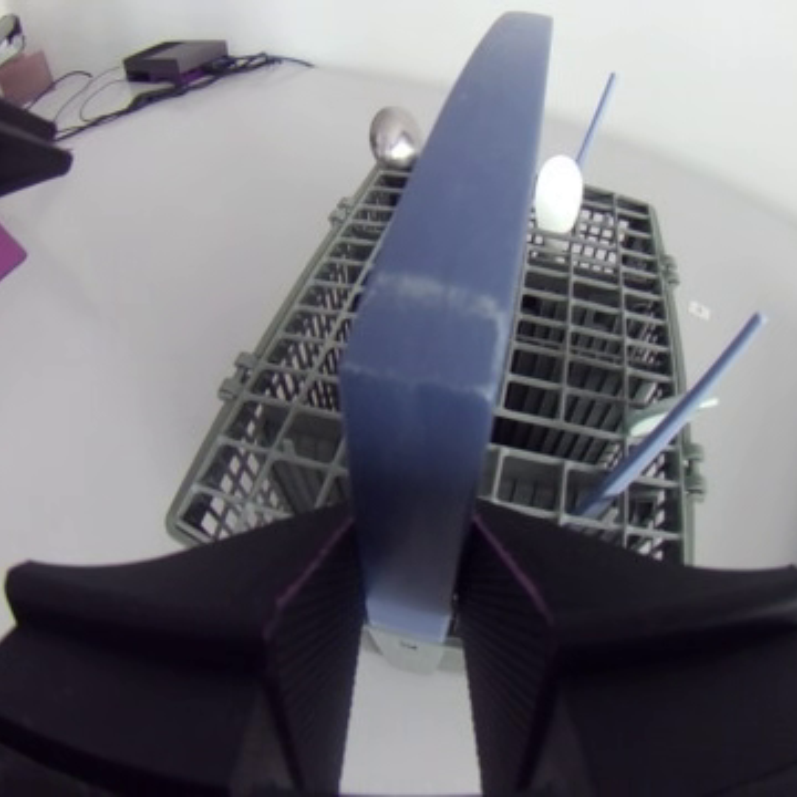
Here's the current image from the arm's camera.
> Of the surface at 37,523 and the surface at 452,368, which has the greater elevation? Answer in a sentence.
The surface at 452,368 is higher.
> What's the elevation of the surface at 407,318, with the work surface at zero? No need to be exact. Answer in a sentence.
Its height is 21 cm.
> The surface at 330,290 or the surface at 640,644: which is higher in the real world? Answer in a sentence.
It's the surface at 640,644.
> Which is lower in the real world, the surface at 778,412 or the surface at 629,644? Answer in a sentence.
It's the surface at 778,412.
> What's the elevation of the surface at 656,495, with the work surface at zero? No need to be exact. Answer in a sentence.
It's 12 cm up.
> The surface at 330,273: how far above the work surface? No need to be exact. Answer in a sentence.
Its height is 12 cm.
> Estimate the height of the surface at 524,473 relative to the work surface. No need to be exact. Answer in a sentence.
Its height is 12 cm.
